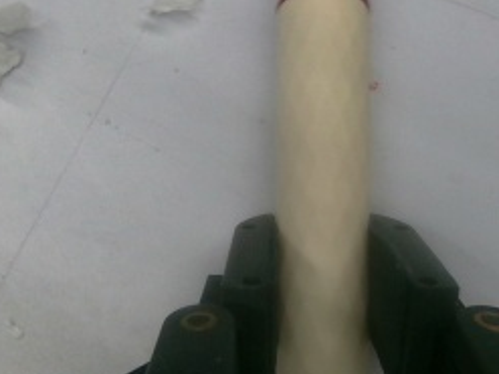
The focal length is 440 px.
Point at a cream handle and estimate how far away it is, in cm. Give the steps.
Pixel: (322, 150)
Edges: (281, 240), (364, 241)
Size in pixels = √((364 − 281)² + (241 − 240)²) = 83 px
Actual size ≈ 1.7 cm
Depth = focal length × actual size / size in pixels = 440 × 1.7 / 83 = 9.0 cm
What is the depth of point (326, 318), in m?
0.083
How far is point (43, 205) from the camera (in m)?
0.115
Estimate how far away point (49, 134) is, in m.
0.119
